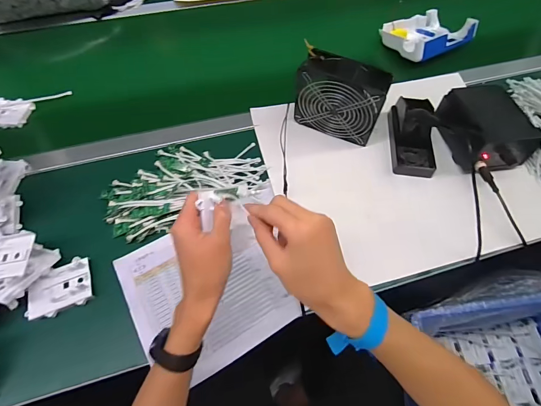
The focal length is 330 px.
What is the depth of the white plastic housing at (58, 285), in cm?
47.6
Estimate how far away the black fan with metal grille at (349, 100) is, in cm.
61.2
